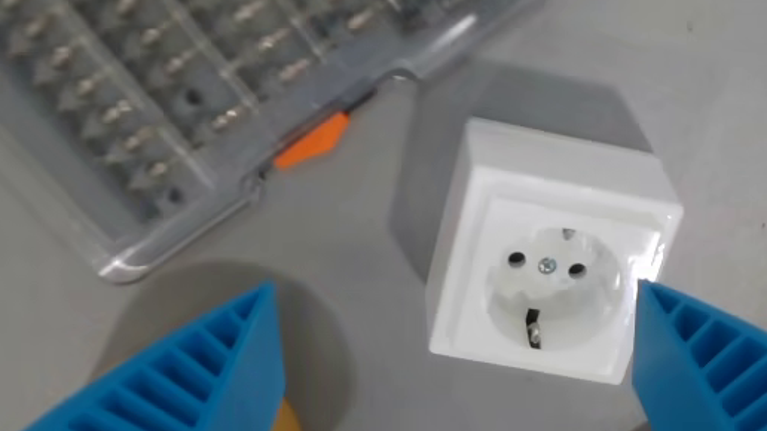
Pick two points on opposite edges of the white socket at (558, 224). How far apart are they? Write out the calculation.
Actual span: about 7.3 cm
Edges: (529, 369), (576, 140)
Apparent span = sqrt((576 - 529)^2 + (369 - 140)^2) = 234 px
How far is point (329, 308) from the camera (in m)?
0.315
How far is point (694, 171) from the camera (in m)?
0.295
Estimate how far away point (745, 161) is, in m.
0.294
